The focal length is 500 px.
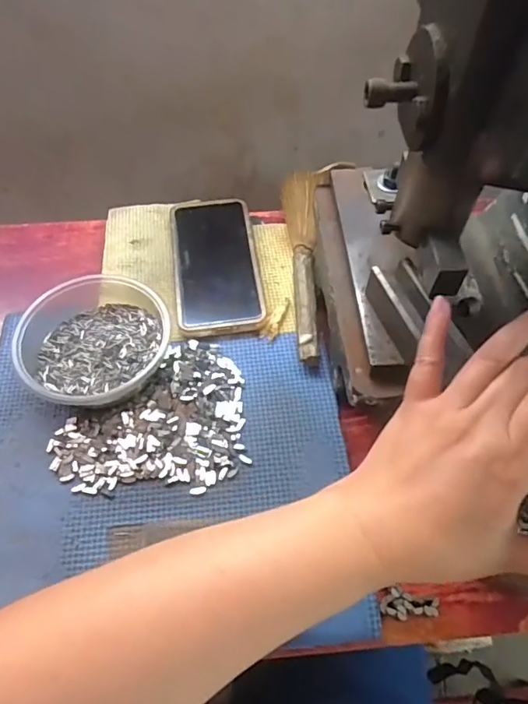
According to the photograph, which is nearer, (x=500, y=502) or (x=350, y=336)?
(x=500, y=502)

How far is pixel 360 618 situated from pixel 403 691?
0.164m

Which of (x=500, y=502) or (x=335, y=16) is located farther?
(x=335, y=16)

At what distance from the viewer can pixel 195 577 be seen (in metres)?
0.237

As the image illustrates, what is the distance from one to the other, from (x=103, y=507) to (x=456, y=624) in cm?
24.9

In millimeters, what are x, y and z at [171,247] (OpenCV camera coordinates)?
(-88, -100, 475)

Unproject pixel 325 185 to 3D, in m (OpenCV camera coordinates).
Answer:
(0.054, -0.144, 0.434)

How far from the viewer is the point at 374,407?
328 mm

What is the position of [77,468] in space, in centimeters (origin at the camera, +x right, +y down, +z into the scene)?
(-13.6, 8.5, 36.3)

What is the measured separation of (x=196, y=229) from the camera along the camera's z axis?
1.619ft

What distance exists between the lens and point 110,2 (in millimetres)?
517

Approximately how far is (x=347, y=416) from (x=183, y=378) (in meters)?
0.132

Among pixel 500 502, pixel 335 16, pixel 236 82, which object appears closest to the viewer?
pixel 500 502

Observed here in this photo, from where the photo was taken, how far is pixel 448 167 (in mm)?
260

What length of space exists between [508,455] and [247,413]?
20.3 centimetres

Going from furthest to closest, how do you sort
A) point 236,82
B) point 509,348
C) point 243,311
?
1. point 236,82
2. point 243,311
3. point 509,348

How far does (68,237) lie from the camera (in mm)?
509

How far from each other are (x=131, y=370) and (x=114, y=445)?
0.185 ft

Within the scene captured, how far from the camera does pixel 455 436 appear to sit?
0.813 ft

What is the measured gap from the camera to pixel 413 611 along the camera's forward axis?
317 mm

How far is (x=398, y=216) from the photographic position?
327mm

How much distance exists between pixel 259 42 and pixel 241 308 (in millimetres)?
294

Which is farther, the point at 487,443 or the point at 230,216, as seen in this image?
the point at 230,216
